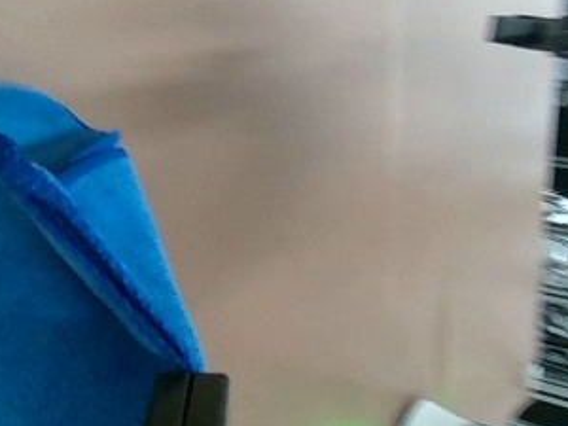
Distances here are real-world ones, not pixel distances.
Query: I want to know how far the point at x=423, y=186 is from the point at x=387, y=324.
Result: 21.0 centimetres
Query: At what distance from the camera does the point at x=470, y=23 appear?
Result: 117.8 centimetres
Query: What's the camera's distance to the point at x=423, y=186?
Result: 110.6 centimetres
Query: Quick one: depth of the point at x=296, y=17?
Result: 77.5 centimetres
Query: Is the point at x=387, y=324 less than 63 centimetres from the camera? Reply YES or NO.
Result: NO
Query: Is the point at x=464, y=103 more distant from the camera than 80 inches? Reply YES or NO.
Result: NO
